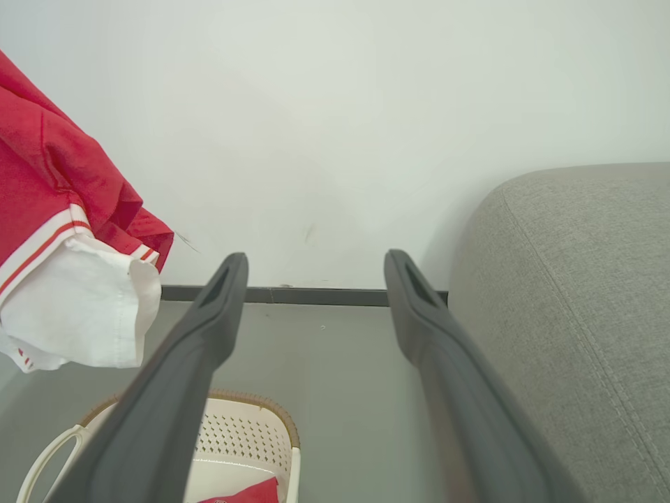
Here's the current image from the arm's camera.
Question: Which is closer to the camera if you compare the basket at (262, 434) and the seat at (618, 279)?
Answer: The seat.

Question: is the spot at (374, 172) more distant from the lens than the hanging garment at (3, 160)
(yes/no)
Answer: Yes.

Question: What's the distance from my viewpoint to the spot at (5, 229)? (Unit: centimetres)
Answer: Roughly 18.6 centimetres.

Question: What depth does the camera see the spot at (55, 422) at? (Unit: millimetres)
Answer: Roughly 564 millimetres.

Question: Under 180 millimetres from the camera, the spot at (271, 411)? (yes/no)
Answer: No.

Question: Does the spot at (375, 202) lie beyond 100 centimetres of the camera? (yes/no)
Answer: No.

